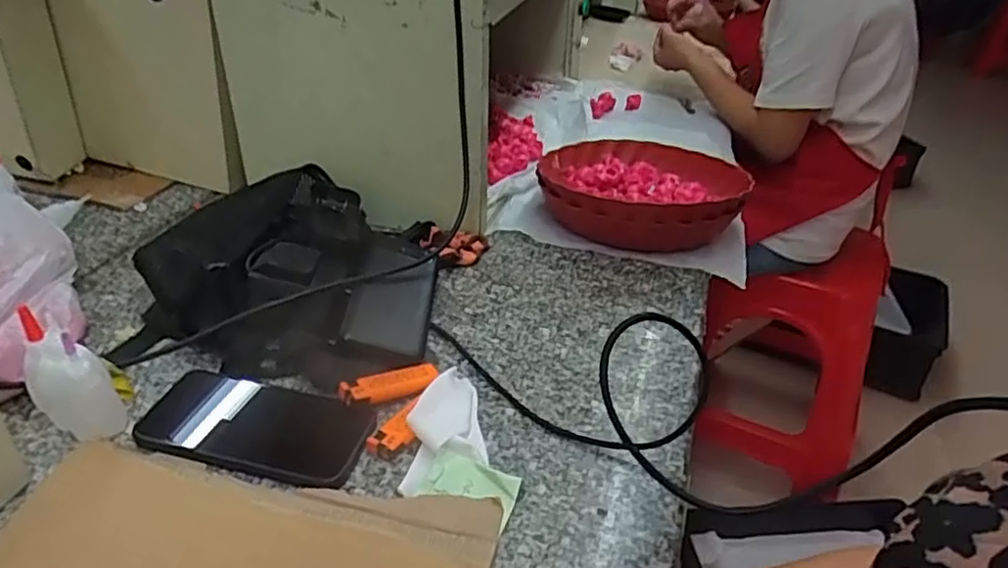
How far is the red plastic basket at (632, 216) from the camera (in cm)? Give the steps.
Edges: (536, 169), (744, 204)
True size ≈ 26.4 cm
Size in the image = √((744 - 536)² + (204 - 169)²) = 211 px
Focal length ≈ 670 px
Depth = focal length · true size / size in the image = 670 · 26.4 / 211 = 83.8 cm
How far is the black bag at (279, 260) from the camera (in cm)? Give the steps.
Edges: (133, 264), (438, 267)
True size ≈ 29.6 cm
Size in the image = √((438 - 133)² + (267 - 264)²) = 305 px
Depth = focal length · true size / size in the image = 670 · 29.6 / 305 = 65.0 cm
